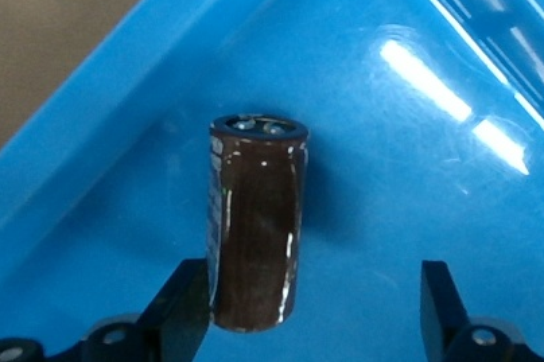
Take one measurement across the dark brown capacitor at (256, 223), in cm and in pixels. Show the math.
Actual span ≈ 2.5 cm
Endpoints: (209, 222), (299, 224)
Span in the image = √((299 − 209)² + (224 − 222)²) = 90 px
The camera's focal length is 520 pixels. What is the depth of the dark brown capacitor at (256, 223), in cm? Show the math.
Distance from the camera = focal length × actual span ÷ span in the image = 520 × 2.5 ÷ 90 = 14.4 cm
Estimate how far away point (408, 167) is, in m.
0.182
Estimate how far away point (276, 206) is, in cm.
14.5
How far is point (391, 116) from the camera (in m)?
0.177
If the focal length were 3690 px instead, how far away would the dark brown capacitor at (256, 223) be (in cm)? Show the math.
Distance from the camera = focal length × actual span ÷ span in the image = 3690 × 2.5 ÷ 90 = 102.5 cm
